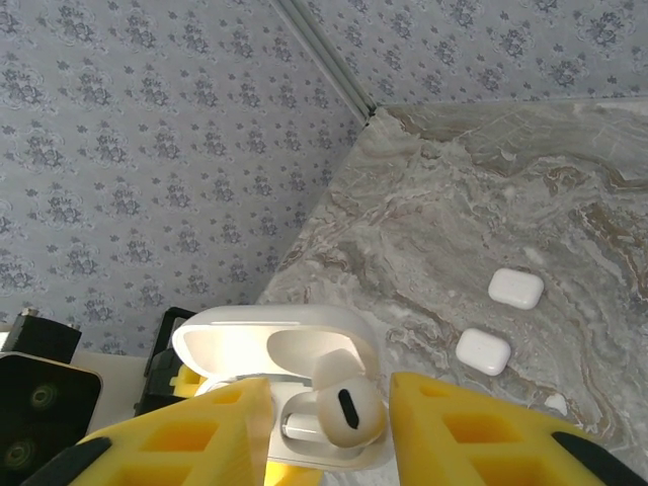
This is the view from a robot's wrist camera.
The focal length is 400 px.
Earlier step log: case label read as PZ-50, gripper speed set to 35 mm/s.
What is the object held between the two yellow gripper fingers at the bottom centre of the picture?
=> It is a white earbud with a black oval mark on it.
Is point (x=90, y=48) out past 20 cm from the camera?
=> Yes.
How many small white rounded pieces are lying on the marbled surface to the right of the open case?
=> Two pieces.
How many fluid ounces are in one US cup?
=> There are 8 US fluid ounces in one US cup.
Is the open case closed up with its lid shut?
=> No, its lid is open.
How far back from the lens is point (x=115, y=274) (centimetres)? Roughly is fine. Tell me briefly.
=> The picture puts point (x=115, y=274) at a depth of 65 cm.
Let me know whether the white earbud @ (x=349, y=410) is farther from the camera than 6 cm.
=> Yes.
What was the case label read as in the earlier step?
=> The case label was read as PZ-50.
